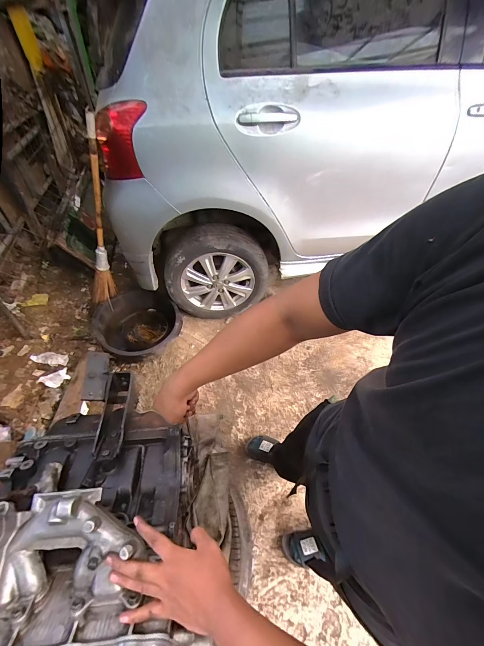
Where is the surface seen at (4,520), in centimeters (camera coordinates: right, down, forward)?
(-32.4, 27.0, 38.7)

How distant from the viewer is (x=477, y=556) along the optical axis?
6.38 inches

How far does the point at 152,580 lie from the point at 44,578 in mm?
158

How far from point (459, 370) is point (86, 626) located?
1.741ft

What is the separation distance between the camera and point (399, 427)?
227 millimetres

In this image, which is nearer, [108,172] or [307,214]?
[108,172]

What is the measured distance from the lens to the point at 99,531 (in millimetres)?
401

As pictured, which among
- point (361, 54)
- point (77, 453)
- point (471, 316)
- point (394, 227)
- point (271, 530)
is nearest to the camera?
point (471, 316)

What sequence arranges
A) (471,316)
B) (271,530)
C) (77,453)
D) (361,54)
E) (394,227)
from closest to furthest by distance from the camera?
(471,316) < (394,227) < (77,453) < (271,530) < (361,54)

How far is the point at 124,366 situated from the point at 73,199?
3.734 ft

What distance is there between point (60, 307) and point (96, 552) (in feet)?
5.184

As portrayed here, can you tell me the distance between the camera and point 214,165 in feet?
3.557

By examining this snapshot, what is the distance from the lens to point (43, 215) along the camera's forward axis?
5.653 ft

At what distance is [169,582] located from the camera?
0.370 meters

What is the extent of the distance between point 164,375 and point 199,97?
1.212m

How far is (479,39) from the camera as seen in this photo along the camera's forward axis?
139.0 centimetres

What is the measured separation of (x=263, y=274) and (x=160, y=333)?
25.64 inches

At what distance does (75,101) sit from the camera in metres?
2.139

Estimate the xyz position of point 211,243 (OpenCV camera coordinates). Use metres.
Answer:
(-0.142, -0.374, 1.329)

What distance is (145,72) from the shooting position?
3.177 ft

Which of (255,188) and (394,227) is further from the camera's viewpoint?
(255,188)

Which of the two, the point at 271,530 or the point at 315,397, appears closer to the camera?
the point at 271,530

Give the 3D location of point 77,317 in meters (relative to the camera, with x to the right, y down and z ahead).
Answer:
(-0.971, -0.033, 1.672)
